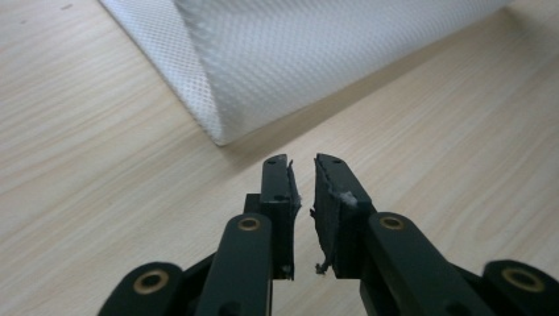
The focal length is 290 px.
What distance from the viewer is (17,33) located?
21.1cm

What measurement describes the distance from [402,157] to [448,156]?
0.03m

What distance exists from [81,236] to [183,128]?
81mm

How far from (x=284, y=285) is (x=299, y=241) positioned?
23mm

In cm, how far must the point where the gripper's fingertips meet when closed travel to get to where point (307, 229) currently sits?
5.2

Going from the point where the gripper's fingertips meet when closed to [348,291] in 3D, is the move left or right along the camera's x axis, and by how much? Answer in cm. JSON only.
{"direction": "right", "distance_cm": 2.5}

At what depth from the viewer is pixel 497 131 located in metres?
0.19

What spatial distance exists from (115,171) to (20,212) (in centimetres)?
5.1

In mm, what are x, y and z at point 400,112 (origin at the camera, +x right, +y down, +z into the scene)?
(81, -31, 193)

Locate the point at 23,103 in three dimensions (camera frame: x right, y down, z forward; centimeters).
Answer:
(-16.6, -3.6, 18.4)

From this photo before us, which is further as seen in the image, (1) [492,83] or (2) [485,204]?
(1) [492,83]

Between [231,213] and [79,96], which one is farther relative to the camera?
[79,96]

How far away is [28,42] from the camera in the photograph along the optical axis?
0.21m

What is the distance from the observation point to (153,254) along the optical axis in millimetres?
146

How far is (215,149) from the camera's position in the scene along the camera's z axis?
0.574 ft

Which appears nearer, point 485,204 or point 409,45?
point 485,204

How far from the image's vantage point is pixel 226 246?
0.201 feet

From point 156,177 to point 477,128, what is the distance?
0.682 ft

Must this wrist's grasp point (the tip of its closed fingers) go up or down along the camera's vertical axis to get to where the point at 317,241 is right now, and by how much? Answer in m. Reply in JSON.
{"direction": "down", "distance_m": 0.037}

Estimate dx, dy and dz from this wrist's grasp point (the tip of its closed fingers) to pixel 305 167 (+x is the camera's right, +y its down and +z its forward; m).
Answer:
(0.006, -0.002, 0.058)

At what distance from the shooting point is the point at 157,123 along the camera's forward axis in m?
0.18

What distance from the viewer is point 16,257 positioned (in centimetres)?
14.3

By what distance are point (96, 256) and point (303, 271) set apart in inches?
4.16

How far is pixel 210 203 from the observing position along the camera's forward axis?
0.16m

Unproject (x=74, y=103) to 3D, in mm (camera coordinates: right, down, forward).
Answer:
(-134, -36, 186)
